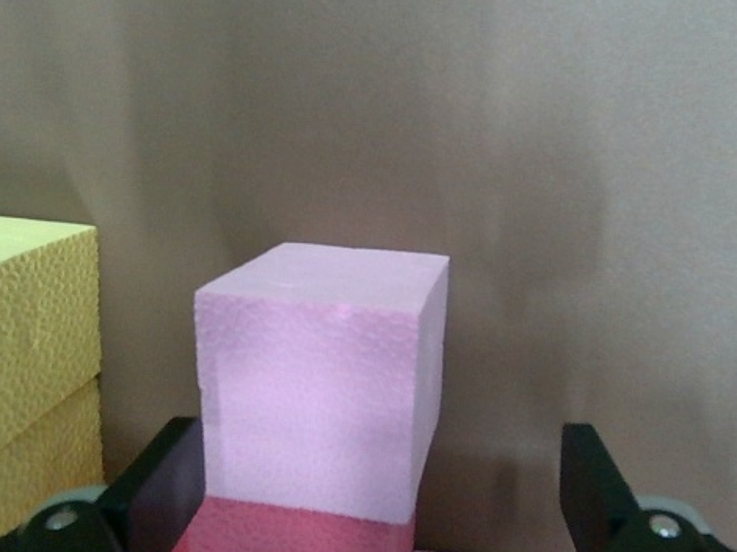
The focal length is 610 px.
If you stood in front of the camera looking at it, would the yellow block @ (7, 292) be on your right?
=> Yes
In image terms, which way, left or right, should the gripper shift to go from the yellow block @ (7, 292) over to the pink block @ (317, 336)?
=> Right
